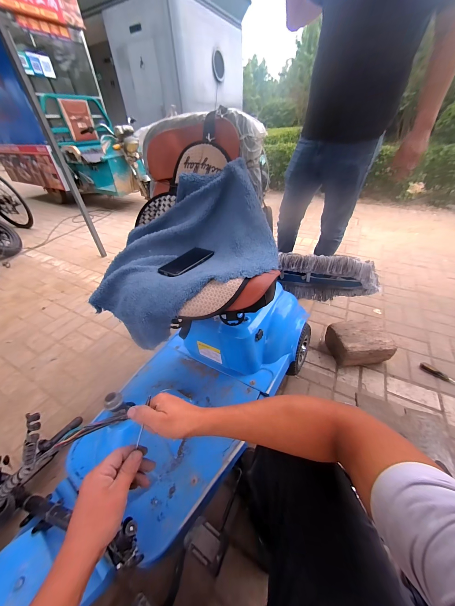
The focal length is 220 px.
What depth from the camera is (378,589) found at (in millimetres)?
266

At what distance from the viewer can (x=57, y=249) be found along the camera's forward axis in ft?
6.723

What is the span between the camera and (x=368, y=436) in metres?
0.265

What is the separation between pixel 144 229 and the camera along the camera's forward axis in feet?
2.261

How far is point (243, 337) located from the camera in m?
0.718

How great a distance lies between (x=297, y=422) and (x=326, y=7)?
1.356m

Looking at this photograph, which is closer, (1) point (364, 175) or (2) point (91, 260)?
(1) point (364, 175)

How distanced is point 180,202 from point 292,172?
2.446 feet

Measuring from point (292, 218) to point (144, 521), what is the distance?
138.0cm

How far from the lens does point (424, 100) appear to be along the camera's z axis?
29.68 inches

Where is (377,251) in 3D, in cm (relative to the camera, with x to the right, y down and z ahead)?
(125.7, -43.2, 180.5)

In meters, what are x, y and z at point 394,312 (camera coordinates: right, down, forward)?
(0.956, 0.052, 1.233)

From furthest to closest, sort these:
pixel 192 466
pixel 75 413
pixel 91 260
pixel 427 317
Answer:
pixel 91 260, pixel 427 317, pixel 75 413, pixel 192 466

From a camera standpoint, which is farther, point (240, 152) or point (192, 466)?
point (240, 152)

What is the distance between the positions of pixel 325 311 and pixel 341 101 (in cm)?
93.9

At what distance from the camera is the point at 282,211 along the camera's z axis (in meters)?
1.270

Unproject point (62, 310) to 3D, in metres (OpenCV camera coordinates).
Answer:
(-1.062, 0.050, 1.388)

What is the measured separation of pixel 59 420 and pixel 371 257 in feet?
7.317

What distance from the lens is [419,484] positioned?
0.673 feet

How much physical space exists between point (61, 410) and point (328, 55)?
1.728 m

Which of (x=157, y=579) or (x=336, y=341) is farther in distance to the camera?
(x=336, y=341)

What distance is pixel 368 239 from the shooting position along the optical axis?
1952 millimetres

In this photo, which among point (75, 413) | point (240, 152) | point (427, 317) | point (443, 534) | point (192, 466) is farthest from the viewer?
point (427, 317)
